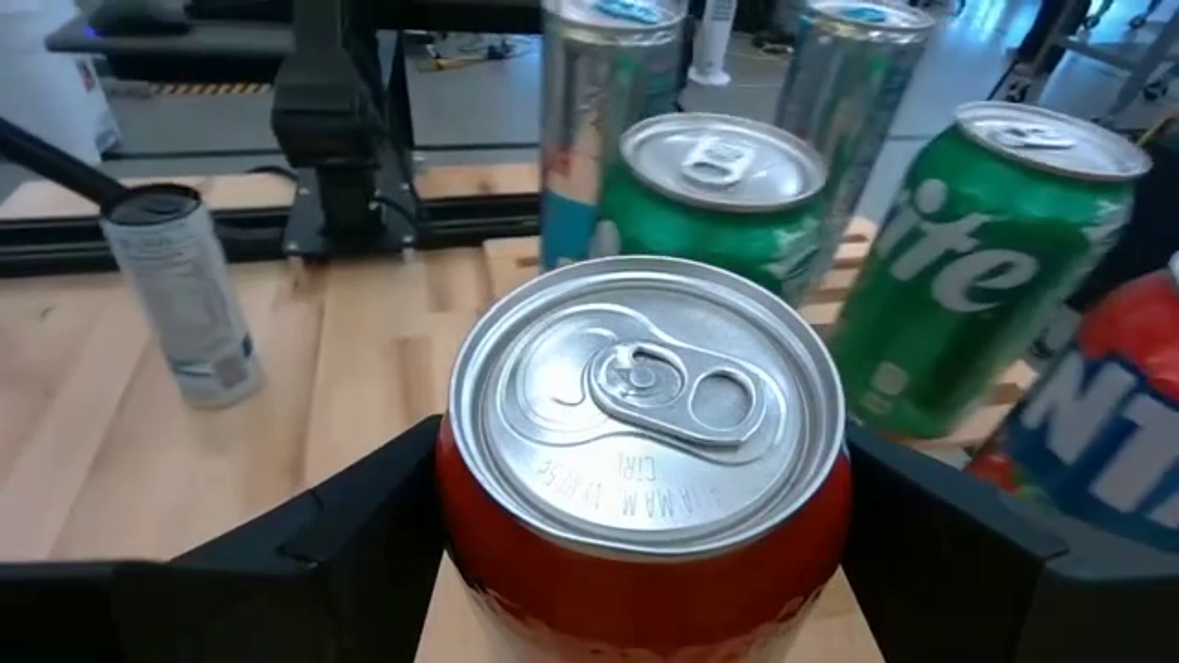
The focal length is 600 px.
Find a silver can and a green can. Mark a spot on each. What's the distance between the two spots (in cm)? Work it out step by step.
Silver can: pixel (861, 35), depth ≈ 24.6 cm
Green can: pixel (1008, 214), depth ≈ 18.4 cm
Gap in the image plane ≈ 8.8 cm
Depth gap = 24.6 - 18.4 = 6.2 cm
Straight-line distance = √(gap in the image plane² + depth gap²) = √(8.8² + 6.2²) = 10.8 cm
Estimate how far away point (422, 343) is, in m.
0.52
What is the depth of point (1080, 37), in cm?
327.1
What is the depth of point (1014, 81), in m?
3.41
